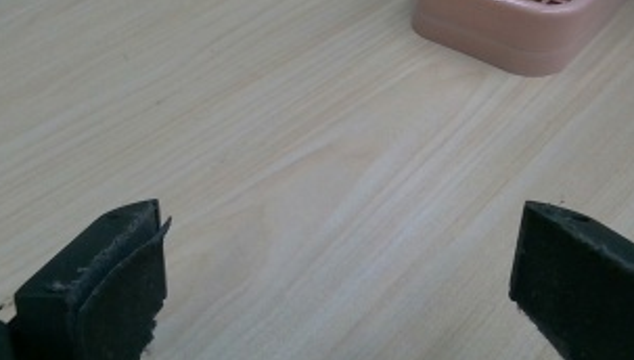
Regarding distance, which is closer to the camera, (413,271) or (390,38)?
(413,271)

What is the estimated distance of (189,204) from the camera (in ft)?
0.629

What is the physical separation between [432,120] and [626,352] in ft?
0.507

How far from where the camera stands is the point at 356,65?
243 millimetres

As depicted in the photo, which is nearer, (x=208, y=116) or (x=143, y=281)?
(x=143, y=281)

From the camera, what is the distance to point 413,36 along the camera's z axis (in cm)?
25.6

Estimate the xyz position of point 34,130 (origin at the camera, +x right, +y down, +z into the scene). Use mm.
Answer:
(-144, -25, 226)

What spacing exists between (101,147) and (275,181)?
9.0 centimetres

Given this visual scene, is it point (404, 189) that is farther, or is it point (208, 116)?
point (208, 116)

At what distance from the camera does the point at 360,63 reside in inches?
9.59

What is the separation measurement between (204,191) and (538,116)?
0.155 meters

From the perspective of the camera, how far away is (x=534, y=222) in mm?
89

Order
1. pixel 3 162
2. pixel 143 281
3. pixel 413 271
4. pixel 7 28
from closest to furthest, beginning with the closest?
pixel 143 281
pixel 413 271
pixel 3 162
pixel 7 28

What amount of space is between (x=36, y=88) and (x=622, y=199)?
0.952ft

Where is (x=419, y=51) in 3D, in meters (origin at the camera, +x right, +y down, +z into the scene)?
(0.054, -0.069, 0.247)

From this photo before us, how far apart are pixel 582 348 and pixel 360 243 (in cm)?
10.1

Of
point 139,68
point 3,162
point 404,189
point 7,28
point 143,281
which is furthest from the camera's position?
point 7,28

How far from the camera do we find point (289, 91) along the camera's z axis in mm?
234

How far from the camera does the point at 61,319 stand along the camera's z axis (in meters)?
0.062

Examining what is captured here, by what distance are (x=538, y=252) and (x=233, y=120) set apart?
16.4cm

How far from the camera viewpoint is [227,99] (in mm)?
233

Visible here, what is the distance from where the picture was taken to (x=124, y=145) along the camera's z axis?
216 millimetres

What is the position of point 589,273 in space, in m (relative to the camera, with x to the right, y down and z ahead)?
(0.045, 0.016, 0.076)
